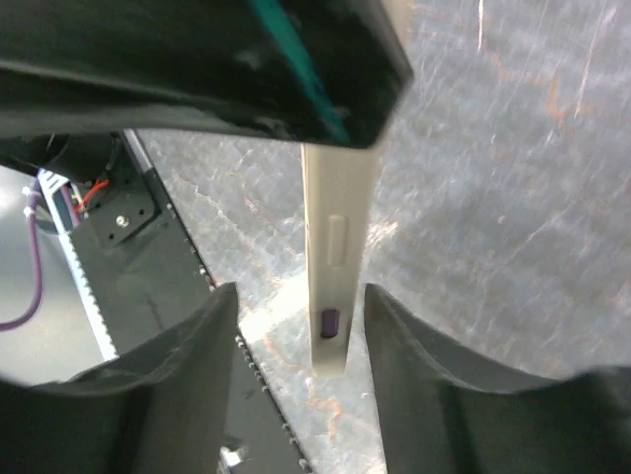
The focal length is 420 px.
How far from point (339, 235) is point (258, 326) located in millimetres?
280

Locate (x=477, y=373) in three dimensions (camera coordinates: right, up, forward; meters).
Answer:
(0.029, -0.024, 0.075)

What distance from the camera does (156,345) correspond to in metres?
0.09

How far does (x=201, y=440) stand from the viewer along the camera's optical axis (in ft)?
0.30

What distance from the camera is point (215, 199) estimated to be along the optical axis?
38.5 centimetres

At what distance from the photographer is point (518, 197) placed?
30.4 centimetres

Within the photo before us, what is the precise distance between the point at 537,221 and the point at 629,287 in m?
0.07

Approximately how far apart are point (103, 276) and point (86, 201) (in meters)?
0.08

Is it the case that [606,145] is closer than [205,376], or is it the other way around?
[205,376]

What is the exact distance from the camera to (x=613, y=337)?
0.888 feet

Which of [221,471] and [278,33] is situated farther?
[221,471]

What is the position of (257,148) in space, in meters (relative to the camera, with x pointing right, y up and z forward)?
(-0.052, 0.081, 0.381)

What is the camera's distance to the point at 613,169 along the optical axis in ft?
0.95

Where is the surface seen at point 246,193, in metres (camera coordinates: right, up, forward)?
(-0.062, 0.039, 0.376)

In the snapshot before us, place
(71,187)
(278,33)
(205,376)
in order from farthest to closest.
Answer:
1. (71,187)
2. (205,376)
3. (278,33)

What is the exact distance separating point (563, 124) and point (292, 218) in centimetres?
21.6

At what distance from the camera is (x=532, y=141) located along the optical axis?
0.31m

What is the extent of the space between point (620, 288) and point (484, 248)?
86 mm

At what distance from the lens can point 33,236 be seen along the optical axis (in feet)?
1.44

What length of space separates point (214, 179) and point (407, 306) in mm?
207

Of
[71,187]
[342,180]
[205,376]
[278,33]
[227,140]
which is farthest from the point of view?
[71,187]

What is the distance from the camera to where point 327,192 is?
7.2 cm

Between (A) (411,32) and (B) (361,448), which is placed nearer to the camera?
(B) (361,448)
